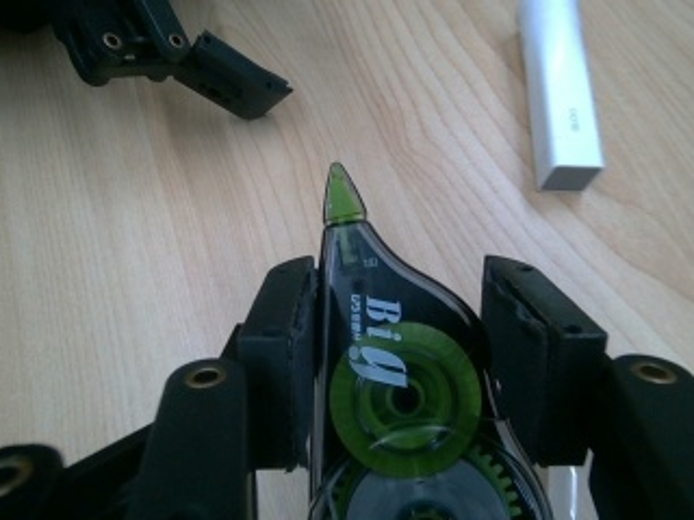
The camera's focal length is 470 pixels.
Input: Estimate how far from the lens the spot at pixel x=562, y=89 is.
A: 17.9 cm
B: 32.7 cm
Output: A: 17.9 cm
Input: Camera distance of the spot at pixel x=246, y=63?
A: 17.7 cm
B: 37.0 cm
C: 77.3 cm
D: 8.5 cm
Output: A: 17.7 cm
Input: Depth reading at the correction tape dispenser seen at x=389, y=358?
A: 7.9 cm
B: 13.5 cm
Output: A: 7.9 cm
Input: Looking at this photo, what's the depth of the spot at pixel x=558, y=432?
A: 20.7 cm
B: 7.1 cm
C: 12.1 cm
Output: B: 7.1 cm
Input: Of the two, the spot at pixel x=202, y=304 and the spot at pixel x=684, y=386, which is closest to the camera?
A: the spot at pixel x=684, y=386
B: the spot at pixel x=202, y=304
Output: A: the spot at pixel x=684, y=386
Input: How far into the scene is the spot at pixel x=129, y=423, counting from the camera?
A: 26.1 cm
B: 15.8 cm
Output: B: 15.8 cm
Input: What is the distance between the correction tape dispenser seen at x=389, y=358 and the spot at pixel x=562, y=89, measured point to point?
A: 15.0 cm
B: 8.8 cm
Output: A: 15.0 cm
